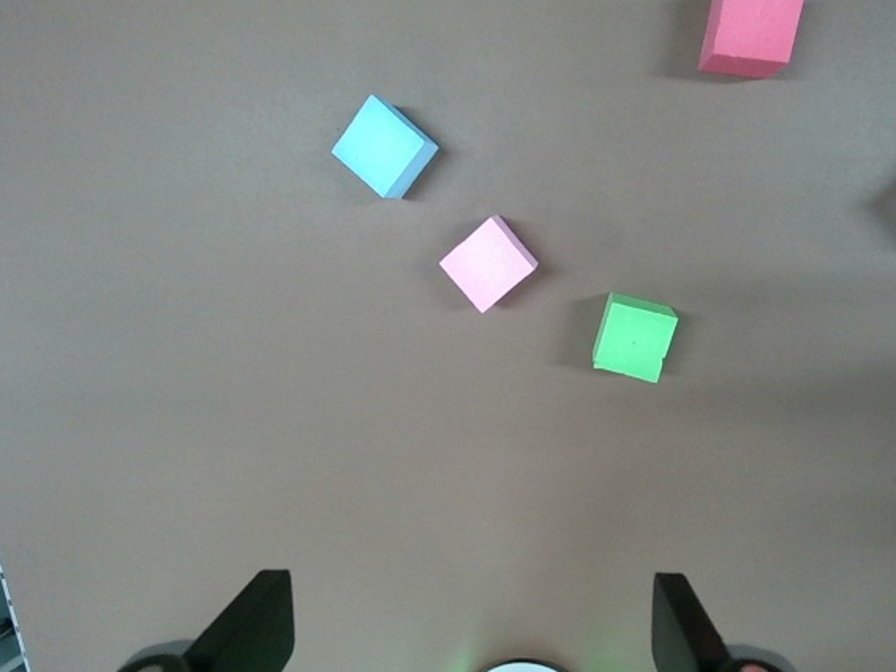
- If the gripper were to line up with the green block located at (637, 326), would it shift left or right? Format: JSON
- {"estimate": "right"}
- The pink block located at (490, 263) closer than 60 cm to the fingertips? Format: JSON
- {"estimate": true}
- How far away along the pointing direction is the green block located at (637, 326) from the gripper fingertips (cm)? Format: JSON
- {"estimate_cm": 38.4}
